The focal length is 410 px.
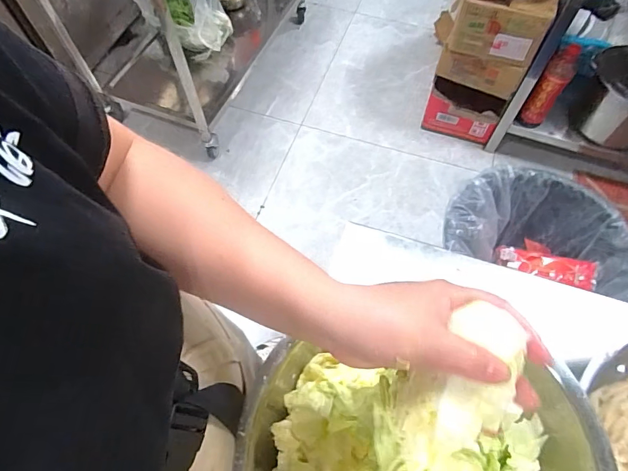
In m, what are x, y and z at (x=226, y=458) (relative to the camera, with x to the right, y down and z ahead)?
(-0.072, 0.184, 0.340)

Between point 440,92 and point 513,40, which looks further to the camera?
point 440,92

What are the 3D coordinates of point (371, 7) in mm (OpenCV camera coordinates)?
(291, -1151, 2080)

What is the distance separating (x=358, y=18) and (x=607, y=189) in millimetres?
1370

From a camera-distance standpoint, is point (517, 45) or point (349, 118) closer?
point (517, 45)

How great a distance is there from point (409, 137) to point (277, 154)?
1.823 feet

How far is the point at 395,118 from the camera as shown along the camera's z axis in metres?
1.775

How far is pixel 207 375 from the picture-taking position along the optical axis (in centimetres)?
33.5

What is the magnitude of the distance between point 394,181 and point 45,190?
1.501 m

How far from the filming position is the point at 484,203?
1041 millimetres

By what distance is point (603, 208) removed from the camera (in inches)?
40.39

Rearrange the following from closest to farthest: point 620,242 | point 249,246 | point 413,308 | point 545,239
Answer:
point 413,308 < point 249,246 < point 620,242 < point 545,239

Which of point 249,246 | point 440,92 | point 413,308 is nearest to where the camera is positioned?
point 413,308

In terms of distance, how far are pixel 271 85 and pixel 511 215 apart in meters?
1.184

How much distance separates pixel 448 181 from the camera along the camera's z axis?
1.611 metres

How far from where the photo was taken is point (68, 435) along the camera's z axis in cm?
17.5

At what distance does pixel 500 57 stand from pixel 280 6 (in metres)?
1.107

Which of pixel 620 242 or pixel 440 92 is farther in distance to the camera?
pixel 440 92

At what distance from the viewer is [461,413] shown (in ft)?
0.811

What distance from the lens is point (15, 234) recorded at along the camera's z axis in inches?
6.49

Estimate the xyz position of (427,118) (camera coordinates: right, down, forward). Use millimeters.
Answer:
(464, -479, 1678)

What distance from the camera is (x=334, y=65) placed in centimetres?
191.1

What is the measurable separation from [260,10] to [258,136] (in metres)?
0.707
